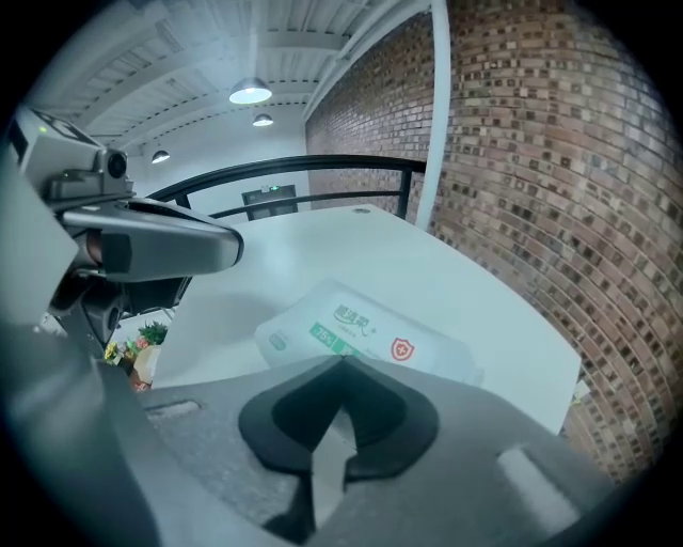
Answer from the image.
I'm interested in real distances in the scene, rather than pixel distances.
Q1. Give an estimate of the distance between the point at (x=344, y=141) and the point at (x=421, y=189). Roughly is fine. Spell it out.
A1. one hundred seventy-eight centimetres

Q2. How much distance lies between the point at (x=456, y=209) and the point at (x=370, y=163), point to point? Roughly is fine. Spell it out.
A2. sixty-two centimetres

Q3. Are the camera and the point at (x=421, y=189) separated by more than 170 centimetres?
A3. nope

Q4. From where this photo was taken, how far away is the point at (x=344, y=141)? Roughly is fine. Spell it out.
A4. two hundred six centimetres

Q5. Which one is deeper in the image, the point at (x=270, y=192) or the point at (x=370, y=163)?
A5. the point at (x=270, y=192)

